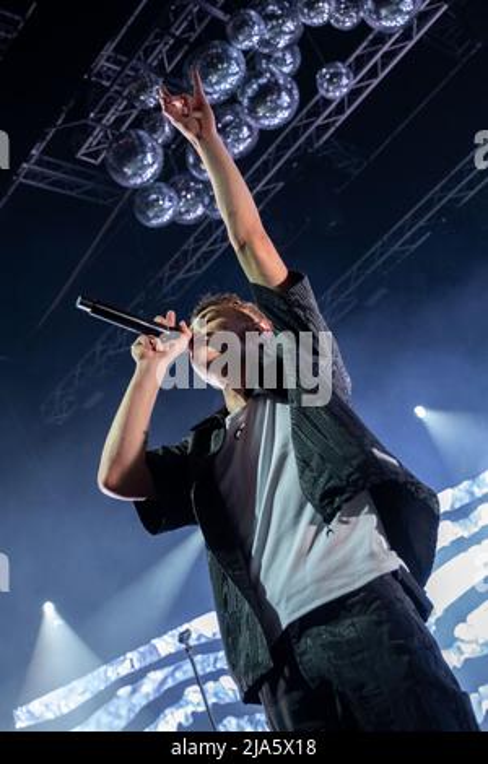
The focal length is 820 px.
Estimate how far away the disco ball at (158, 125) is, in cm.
489.5
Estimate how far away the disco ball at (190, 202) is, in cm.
531.6
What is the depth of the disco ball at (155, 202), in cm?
517.2
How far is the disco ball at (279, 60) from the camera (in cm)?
476.2
